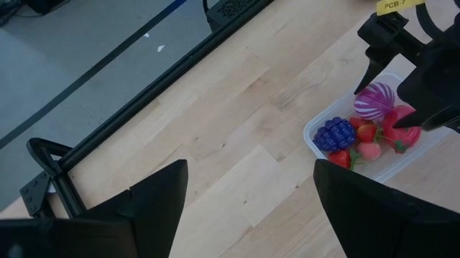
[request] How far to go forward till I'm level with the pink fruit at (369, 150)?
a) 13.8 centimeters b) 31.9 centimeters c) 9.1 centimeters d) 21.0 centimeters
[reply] d
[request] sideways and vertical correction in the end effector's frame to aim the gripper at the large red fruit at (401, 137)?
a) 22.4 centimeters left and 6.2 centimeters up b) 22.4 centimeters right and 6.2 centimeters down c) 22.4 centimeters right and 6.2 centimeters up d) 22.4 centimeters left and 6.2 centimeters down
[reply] b
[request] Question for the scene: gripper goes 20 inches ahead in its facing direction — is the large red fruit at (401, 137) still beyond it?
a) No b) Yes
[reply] a
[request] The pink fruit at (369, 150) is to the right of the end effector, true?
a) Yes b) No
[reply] a
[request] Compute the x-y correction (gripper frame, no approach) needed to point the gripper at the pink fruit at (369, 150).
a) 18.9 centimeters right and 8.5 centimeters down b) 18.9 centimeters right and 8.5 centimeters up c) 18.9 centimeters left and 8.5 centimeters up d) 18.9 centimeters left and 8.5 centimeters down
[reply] a
